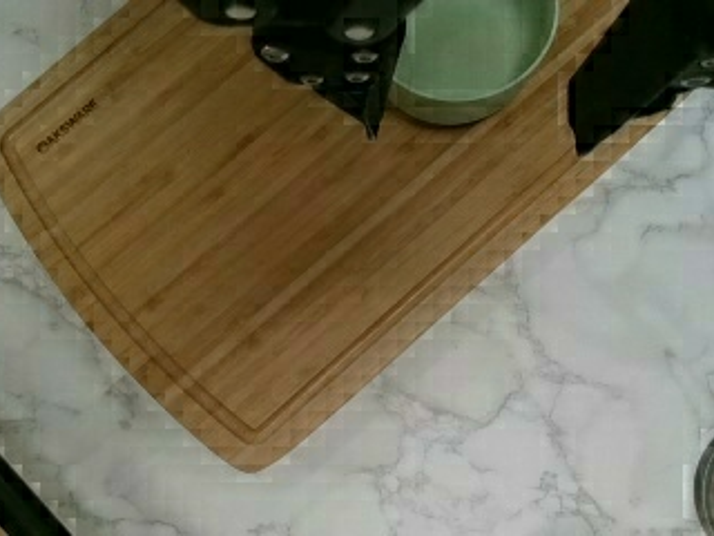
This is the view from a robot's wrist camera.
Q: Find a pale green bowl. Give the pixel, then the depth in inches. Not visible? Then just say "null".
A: x=471, y=56, 17.4 in
